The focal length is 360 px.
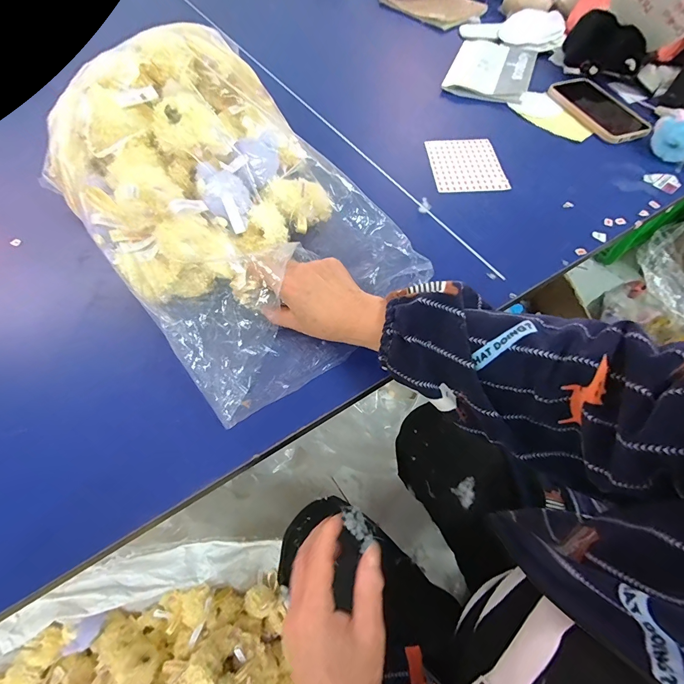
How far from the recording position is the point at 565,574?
229 mm

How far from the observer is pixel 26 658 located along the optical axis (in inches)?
23.67

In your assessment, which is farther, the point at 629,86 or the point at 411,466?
the point at 629,86

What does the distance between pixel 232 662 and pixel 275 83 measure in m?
0.99

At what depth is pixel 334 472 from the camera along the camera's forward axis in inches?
32.34

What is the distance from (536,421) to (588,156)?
1.489 feet

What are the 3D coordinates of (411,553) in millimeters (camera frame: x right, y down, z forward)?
(141, 432, 728)

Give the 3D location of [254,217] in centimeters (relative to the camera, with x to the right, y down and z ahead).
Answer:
(-9.1, -13.0, 37.1)

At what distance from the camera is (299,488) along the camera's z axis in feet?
2.60

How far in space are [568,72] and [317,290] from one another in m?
0.68

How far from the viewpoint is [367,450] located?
2.101 feet

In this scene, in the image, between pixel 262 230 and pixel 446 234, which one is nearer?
pixel 262 230

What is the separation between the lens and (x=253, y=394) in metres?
0.34

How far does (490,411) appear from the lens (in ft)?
0.96

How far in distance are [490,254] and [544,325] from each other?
167 millimetres

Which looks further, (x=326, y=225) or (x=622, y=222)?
(x=622, y=222)

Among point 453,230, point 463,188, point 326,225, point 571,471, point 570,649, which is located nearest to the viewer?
point 570,649

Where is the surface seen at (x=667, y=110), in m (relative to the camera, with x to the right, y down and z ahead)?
(0.512, -0.364, 0.560)

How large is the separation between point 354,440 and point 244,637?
14.36 inches

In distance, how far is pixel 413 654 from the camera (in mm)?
337

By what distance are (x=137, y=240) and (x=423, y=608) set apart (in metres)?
0.47

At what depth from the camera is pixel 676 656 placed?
0.549 ft

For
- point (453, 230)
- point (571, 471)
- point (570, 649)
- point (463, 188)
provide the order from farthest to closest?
1. point (463, 188)
2. point (453, 230)
3. point (571, 471)
4. point (570, 649)
